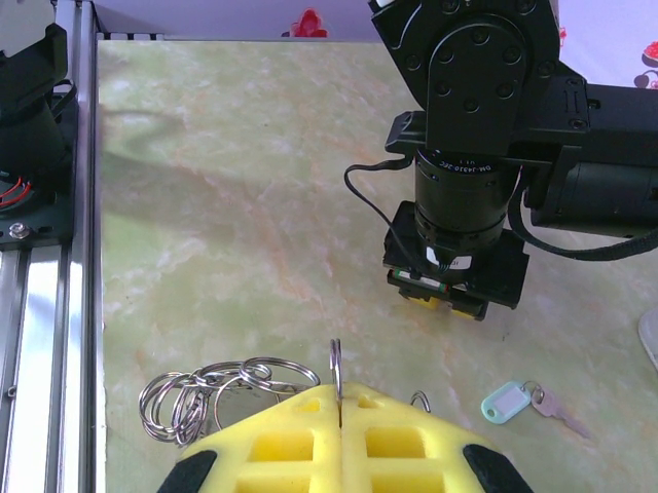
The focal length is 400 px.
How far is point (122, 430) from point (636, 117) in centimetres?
34.6

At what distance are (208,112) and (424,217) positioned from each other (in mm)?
335

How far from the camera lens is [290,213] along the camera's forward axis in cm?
40.6

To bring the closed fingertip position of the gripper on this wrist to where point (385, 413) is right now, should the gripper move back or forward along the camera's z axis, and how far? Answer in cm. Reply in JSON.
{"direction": "back", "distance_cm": 1.8}

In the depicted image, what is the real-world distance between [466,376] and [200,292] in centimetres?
23.6

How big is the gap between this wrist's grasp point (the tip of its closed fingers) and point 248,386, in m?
0.224

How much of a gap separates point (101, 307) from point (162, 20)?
49.1 cm

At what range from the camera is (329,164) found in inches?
18.02

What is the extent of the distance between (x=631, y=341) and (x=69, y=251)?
0.533 m

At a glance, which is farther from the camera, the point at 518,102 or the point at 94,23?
the point at 94,23

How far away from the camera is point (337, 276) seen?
1.224 feet

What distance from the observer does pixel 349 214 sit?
0.420m

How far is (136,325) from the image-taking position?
1.024 feet

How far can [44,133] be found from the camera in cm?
34.0

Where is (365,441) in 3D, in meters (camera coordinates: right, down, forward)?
(0.006, 0.034, 0.069)

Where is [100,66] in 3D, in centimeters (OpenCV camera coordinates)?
(-28.2, -22.1, 48.2)

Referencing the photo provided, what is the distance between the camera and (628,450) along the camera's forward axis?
12.91 inches

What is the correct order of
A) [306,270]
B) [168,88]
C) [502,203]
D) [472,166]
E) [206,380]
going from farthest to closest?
[168,88] → [306,270] → [206,380] → [502,203] → [472,166]

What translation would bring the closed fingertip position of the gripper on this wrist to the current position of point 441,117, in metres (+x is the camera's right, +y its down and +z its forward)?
(0.045, -0.092, 0.077)

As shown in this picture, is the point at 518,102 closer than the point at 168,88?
Yes

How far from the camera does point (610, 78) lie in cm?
63.1

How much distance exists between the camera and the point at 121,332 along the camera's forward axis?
0.307m

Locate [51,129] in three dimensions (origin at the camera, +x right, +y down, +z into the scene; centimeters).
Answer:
(-24.6, -10.3, 34.8)

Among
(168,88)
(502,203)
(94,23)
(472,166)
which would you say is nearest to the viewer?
(472,166)

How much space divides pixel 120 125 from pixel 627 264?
59.0 cm

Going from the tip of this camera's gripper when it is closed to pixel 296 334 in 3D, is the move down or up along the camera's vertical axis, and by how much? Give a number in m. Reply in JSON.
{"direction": "down", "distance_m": 0.036}

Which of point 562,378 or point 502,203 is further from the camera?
point 562,378
